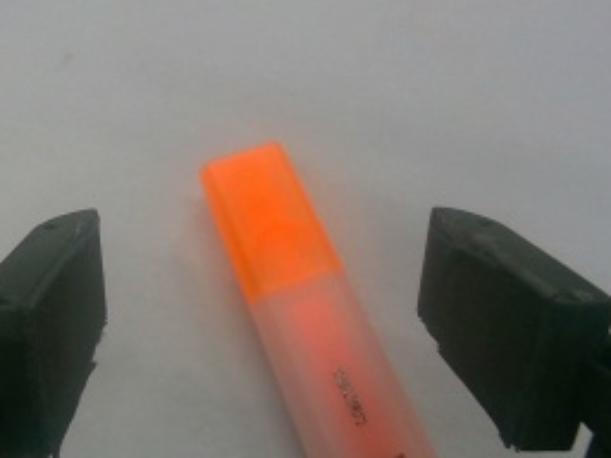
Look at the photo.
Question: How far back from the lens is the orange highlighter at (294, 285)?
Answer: 12.1 centimetres

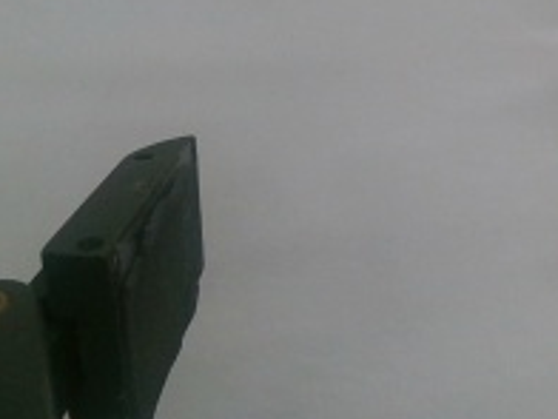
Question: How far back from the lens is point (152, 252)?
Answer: 8.1 centimetres

